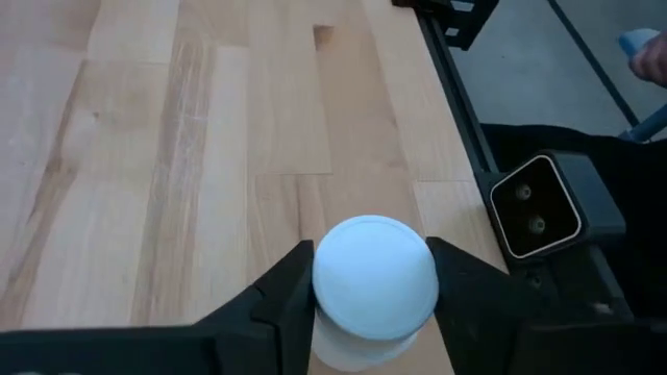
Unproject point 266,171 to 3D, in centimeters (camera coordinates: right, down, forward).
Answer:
(-3.7, -1.1, 17.7)

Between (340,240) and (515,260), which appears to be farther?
(515,260)

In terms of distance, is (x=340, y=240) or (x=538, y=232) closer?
(x=340, y=240)

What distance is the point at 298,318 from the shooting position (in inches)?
3.02

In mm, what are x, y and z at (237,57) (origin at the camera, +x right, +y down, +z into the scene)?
(-63, -85, 215)

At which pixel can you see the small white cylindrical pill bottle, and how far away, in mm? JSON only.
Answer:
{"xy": [374, 280], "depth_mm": 83}

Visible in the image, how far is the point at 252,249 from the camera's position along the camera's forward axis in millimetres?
156

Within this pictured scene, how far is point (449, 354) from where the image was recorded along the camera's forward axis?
87 millimetres

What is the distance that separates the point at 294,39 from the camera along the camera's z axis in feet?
0.768

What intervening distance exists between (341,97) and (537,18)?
1.929 m

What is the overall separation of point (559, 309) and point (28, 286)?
0.178m

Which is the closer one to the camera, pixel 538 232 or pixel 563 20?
pixel 538 232

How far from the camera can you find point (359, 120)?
20.5 centimetres

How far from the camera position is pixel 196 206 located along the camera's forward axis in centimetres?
16.0

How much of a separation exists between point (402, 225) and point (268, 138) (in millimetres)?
118

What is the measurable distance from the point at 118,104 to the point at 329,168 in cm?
11.9

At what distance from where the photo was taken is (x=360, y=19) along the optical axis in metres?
0.259

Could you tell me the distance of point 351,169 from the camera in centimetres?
18.7
